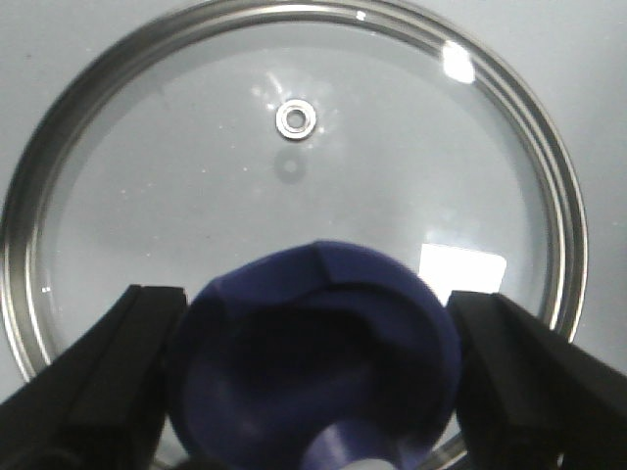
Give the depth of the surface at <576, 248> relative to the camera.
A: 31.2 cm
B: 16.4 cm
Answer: B
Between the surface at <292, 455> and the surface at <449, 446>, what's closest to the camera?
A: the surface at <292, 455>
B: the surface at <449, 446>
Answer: A
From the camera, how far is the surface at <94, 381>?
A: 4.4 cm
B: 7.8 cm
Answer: B
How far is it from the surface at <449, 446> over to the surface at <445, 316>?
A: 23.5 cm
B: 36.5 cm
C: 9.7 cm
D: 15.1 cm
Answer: C
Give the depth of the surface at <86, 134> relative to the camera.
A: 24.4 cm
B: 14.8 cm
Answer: B
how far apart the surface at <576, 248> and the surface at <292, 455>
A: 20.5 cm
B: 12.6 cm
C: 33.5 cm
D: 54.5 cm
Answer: B
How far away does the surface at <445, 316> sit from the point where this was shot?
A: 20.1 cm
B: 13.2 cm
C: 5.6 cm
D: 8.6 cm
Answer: D
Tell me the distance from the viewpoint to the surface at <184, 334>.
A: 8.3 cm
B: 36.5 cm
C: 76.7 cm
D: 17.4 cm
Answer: A
